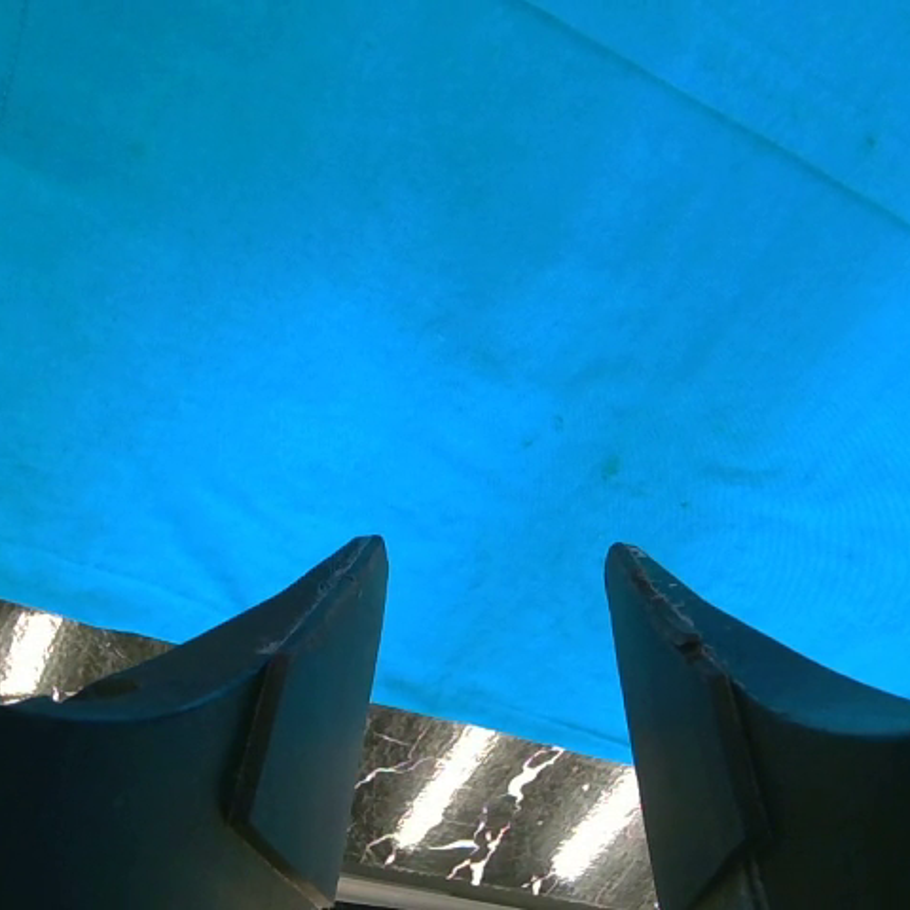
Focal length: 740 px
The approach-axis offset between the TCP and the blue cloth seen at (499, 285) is 3.6 inches.
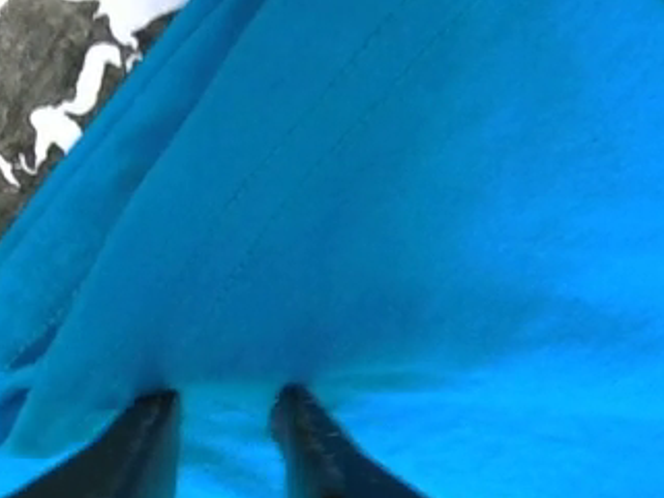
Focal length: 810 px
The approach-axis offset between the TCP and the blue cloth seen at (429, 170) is 0.4 inches.
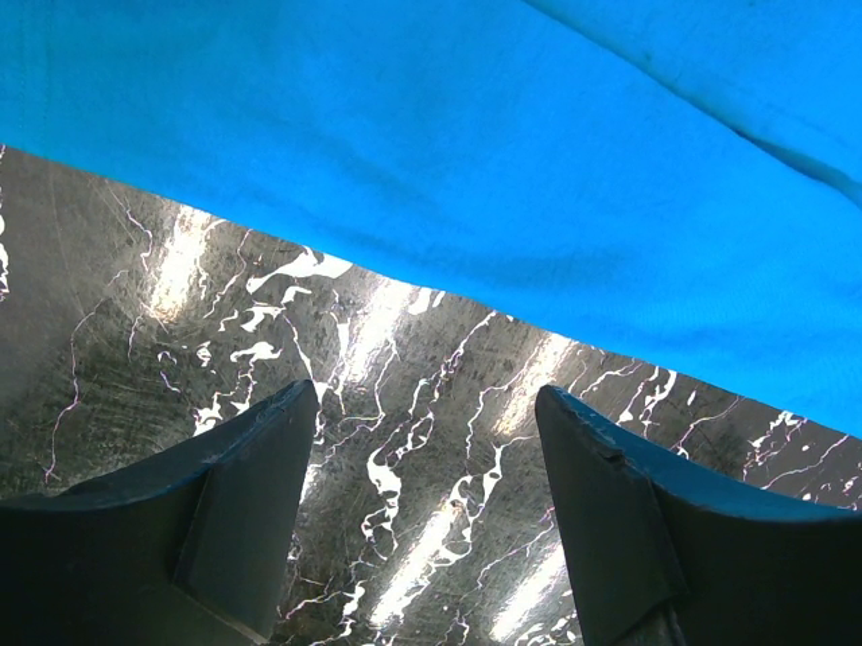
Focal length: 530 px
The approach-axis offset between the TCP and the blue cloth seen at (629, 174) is 4.6 inches.
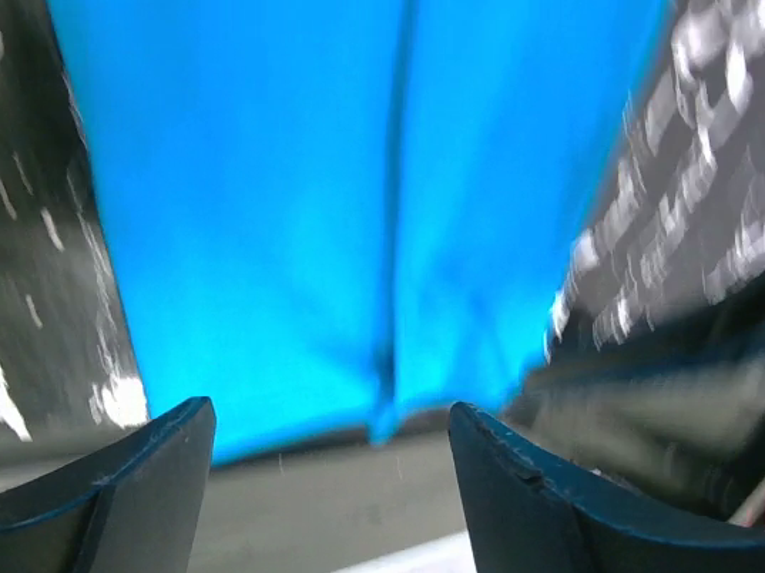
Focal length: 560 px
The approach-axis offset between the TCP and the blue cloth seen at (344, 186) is 3.8 inches.
